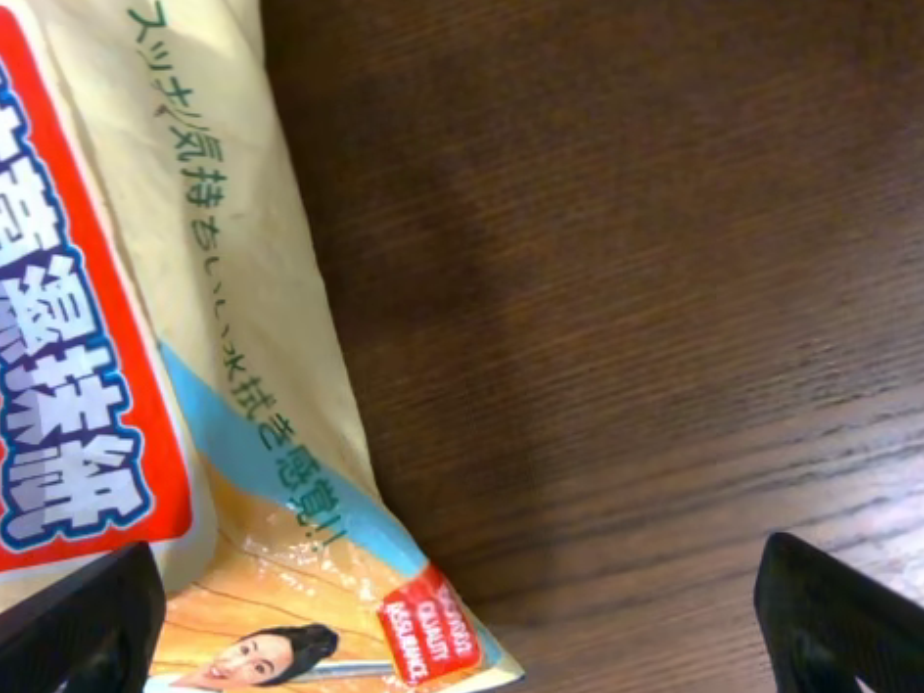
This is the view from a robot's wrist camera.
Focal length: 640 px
**sideways move needed to align with the snack bag @ (x=94, y=396)?**
Something like 0.060 metres left.

**In the approach direction, what's the distance between the fingertips and the snack bag @ (x=94, y=396)?**
0.019 metres.

**in my own camera frame should I move up or down so I'm pointing straight at the snack bag @ (x=94, y=396)**
Direction: up.

